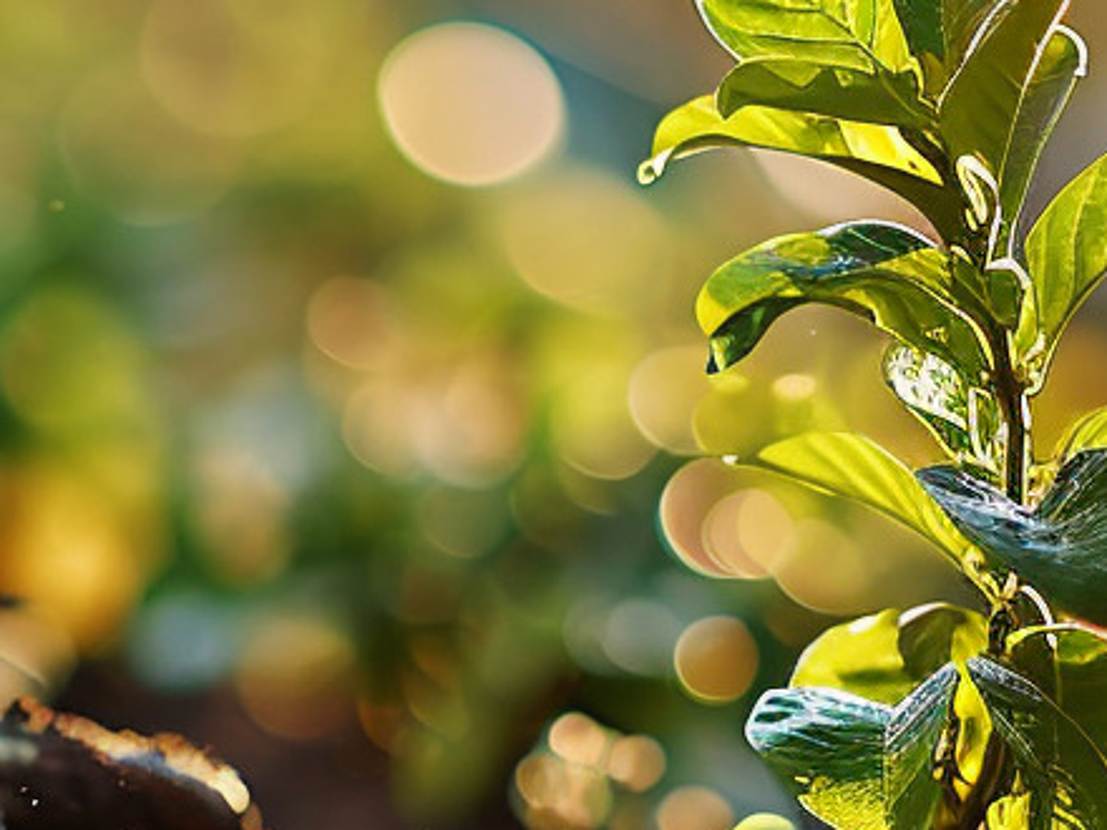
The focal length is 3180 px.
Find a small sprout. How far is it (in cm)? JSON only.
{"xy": [1002, 516], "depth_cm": 49.3}
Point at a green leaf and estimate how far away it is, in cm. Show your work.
Position in the image: (803, 144)
Edges: (660, 121), (959, 192)
Apparent size = sqrt((959 - 660)^2 + (192 - 121)^2) = 307 px
Physical size: about 5.0 cm
Depth = focal length * physical size / apparent size = 3180 * 5.0 / 307 = 51.8 cm
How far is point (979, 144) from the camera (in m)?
0.513
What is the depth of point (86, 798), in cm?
63.9
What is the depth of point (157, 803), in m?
0.636
